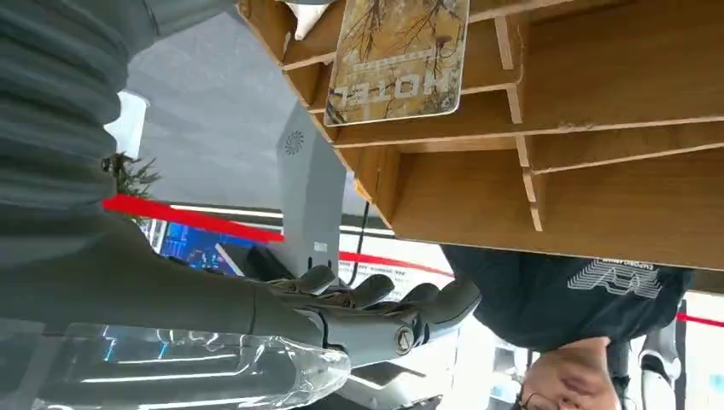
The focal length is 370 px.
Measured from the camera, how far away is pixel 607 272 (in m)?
0.72

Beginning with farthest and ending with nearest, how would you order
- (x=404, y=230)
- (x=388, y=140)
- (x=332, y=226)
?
(x=332, y=226)
(x=404, y=230)
(x=388, y=140)

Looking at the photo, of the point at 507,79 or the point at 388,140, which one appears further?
the point at 388,140

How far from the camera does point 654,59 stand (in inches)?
4.97

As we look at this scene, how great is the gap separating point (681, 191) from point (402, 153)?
0.16 metres

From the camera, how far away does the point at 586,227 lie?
7.45 inches

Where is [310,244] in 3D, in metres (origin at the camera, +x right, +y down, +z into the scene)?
(-0.180, 0.127, 1.273)

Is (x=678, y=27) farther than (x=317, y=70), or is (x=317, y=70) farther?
(x=317, y=70)

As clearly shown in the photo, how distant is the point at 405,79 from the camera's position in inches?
4.86

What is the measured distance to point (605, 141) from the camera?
0.14 m

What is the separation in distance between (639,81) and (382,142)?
0.10 m

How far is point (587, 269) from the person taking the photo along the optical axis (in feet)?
2.35

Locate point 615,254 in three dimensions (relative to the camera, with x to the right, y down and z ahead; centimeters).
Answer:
(12.4, 2.3, 17.9)

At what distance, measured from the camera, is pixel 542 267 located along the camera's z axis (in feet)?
2.34

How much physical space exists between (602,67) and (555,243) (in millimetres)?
94

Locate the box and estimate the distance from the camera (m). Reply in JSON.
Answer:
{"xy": [615, 189], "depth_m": 0.187}

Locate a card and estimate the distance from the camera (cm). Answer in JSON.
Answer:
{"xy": [397, 55], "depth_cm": 12.8}

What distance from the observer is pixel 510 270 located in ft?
2.31

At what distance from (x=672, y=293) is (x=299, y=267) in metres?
0.98
